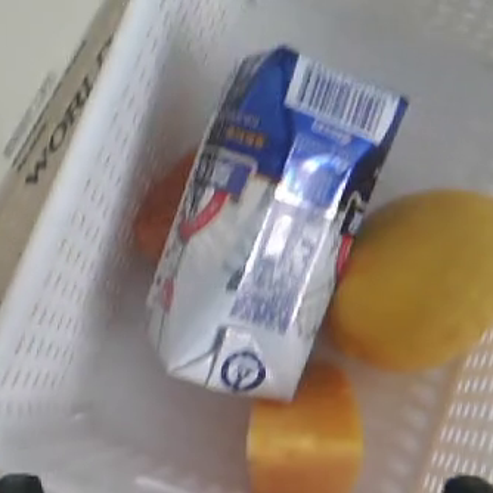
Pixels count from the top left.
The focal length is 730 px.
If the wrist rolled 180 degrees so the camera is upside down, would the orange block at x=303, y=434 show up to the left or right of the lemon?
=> right
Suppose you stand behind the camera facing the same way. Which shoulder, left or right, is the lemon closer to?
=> right
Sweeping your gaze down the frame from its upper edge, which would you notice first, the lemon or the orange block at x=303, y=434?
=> the lemon
